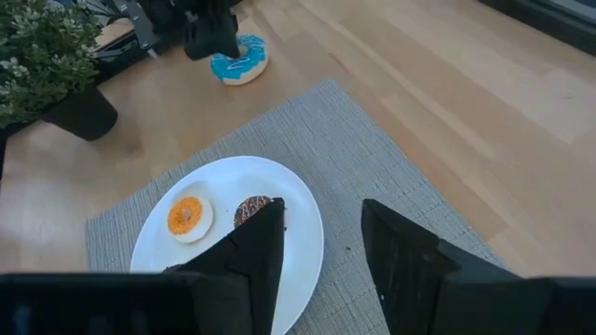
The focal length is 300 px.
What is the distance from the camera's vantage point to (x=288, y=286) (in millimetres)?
259

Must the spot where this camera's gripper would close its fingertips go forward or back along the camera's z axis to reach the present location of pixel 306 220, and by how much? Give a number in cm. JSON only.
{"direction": "forward", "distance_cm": 17.3}

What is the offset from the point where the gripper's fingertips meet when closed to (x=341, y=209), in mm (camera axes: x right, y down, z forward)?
(30, 22, 183)

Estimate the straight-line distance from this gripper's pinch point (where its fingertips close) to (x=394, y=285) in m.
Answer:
0.035

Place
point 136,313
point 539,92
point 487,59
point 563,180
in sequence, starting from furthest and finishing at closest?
point 487,59, point 539,92, point 563,180, point 136,313

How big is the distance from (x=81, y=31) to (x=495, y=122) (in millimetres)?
470

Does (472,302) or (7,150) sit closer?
(472,302)

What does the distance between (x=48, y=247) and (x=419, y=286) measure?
1.521 feet

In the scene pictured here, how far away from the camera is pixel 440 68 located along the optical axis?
1.137ft

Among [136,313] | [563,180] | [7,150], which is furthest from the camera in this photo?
[7,150]

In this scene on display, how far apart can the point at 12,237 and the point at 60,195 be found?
0.250 ft

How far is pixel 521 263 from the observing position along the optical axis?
0.228 meters

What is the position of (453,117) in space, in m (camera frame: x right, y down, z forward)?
(0.159, -0.052, 0.309)

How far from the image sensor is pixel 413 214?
27.0 cm

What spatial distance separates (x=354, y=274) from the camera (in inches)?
10.13

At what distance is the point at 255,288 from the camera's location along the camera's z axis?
0.063 meters

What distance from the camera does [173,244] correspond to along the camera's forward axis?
315mm

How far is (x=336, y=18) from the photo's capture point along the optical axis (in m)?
0.446

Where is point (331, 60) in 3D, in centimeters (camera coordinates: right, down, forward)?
(4.4, -14.5, 40.3)

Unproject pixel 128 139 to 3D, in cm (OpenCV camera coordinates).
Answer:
(-24.9, -4.3, 43.7)

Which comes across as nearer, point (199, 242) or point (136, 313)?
point (136, 313)

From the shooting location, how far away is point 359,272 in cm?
25.7

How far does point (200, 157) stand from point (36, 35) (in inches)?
8.37

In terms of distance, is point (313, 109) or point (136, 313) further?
point (313, 109)

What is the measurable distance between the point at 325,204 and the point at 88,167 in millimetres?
358

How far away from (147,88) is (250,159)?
0.277 meters

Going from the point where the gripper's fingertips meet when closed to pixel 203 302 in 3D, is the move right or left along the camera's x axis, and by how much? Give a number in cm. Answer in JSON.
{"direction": "left", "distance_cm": 2.2}
